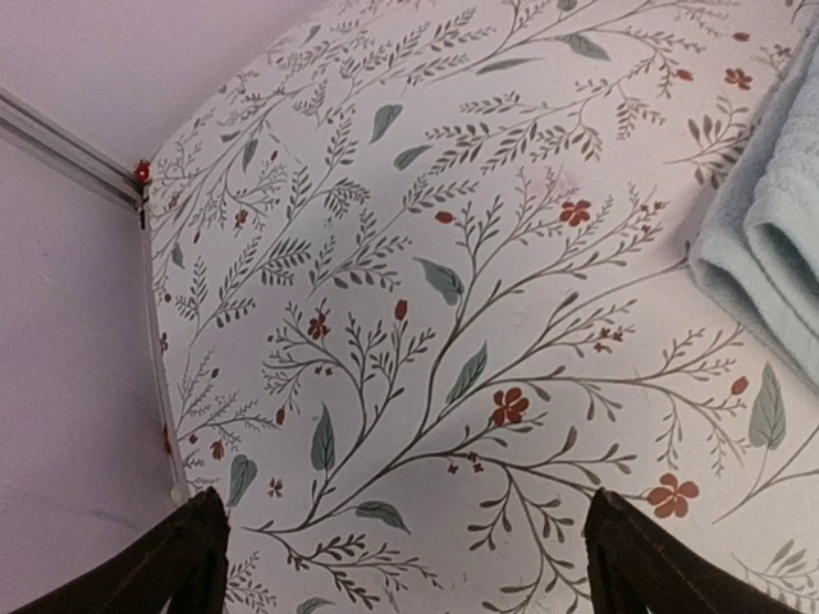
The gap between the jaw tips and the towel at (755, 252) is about 14.3 centimetres.
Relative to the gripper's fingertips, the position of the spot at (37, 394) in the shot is higher.
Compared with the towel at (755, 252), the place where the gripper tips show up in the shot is lower.
